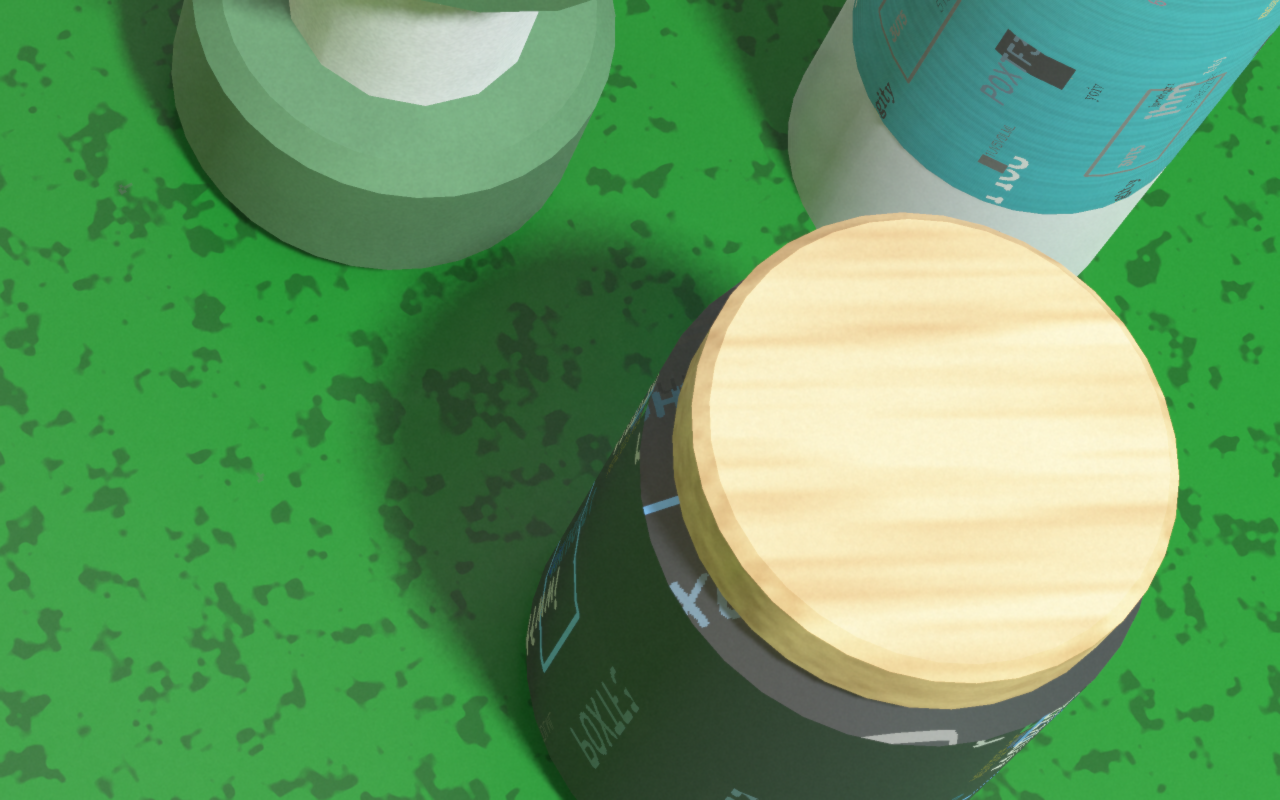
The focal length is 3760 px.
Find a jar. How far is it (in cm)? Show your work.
Pixel: (858, 529)
Edges: (631, 420), (1084, 688)
Size in pixels = sqrt((1084 - 631)^2 + (688 - 420)^2) = 526 px
True size: about 7.4 cm
Distance from the camera = focal length * true size / size in pixels = 3760 * 7.4 / 526 = 52.9 cm
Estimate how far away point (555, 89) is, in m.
0.61
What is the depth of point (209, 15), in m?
0.60
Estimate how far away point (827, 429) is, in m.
0.52
